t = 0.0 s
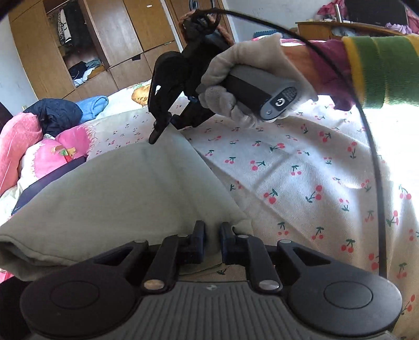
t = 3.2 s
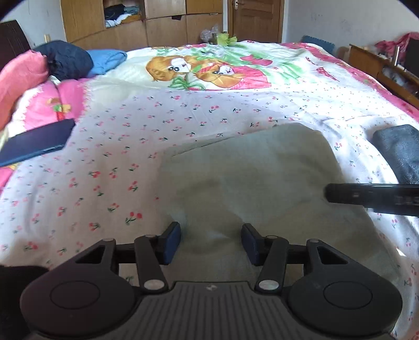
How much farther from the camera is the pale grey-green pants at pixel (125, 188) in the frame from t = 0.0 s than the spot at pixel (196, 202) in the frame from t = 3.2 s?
2.6 cm.
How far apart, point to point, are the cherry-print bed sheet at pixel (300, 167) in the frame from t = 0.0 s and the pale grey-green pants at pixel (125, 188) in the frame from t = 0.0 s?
Approx. 17.7 cm.
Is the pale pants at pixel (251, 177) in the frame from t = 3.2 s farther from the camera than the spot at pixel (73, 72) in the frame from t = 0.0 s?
Nope.
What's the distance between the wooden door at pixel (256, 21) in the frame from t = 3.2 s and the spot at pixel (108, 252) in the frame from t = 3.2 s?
Approx. 309.7 cm.
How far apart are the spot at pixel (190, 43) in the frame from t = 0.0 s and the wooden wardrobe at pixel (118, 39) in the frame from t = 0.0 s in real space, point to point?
Approx. 205.2 cm.
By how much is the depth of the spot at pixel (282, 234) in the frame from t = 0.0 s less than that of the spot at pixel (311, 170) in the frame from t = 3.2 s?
4.2 cm.
